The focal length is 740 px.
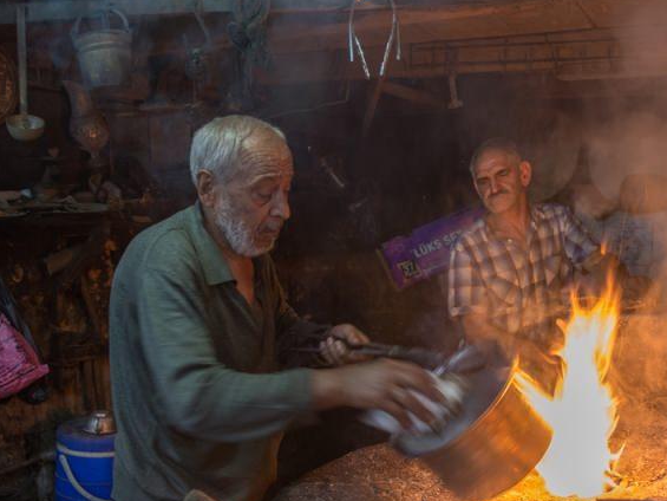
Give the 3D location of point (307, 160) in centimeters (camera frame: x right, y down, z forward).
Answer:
(-27, -95, 788)

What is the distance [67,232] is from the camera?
22.6ft

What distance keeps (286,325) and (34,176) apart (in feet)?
14.5

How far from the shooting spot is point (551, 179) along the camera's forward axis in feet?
23.0

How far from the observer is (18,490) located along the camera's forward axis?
6.41 metres

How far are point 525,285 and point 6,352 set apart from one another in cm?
408

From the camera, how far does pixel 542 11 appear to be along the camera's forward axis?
4874mm

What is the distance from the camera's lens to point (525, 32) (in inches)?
218

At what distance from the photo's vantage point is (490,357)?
2820 mm

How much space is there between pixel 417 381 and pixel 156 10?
3993 mm

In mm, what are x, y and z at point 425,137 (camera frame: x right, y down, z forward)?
(1026, -1245, 8234)

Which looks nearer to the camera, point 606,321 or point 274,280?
point 274,280

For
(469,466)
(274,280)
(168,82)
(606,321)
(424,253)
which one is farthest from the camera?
(424,253)

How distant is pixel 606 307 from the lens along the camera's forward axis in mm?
4643

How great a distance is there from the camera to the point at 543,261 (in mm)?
5513

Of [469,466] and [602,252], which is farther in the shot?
[602,252]

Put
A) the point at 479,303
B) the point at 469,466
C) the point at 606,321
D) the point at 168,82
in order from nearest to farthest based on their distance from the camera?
the point at 469,466, the point at 606,321, the point at 479,303, the point at 168,82

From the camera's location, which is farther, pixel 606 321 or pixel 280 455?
pixel 280 455

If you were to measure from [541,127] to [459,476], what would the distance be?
5.20 metres

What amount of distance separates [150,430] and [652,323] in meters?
3.22

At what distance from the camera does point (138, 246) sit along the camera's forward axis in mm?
2988

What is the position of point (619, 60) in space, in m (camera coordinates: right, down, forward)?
(2.28, -1.51, 5.86)

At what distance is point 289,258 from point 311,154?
1192 millimetres
